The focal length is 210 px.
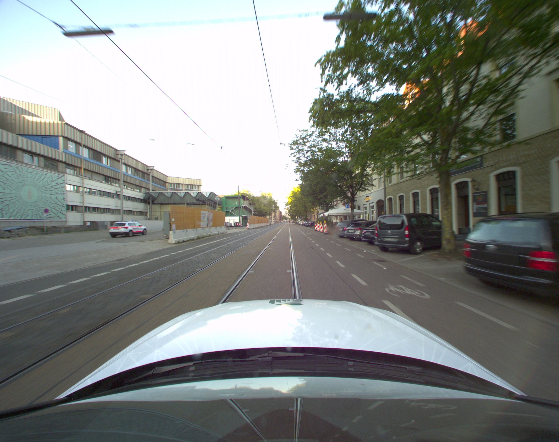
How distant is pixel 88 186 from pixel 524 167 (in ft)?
162

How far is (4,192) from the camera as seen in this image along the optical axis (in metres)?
22.6

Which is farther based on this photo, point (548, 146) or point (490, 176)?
point (490, 176)

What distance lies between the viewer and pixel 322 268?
6.75m

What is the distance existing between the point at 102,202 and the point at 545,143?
51.7 m

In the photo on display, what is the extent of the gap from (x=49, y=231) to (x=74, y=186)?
10.3 meters

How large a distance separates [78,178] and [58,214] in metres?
6.61

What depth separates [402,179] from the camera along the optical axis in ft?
65.8

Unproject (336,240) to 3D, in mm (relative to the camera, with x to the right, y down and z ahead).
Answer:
(4232, 1609, 16680)

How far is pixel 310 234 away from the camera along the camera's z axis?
2329 cm

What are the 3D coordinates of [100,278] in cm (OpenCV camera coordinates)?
(-550, 173, 630)

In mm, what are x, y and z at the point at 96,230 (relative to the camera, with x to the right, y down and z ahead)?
(-28821, 1586, 32260)

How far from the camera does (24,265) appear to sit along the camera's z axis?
844cm

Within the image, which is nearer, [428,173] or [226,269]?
[226,269]

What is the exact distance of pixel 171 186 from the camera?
66003mm

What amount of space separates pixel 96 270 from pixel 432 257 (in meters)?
12.4

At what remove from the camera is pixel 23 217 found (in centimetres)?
2436

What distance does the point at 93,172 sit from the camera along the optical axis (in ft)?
115

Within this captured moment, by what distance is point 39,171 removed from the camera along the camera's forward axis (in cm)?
2638

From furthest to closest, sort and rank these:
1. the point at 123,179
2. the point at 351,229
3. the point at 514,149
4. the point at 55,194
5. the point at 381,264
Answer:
the point at 123,179 > the point at 55,194 > the point at 351,229 > the point at 514,149 > the point at 381,264

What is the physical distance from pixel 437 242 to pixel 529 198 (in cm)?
447

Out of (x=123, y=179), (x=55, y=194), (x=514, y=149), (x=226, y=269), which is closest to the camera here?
(x=226, y=269)
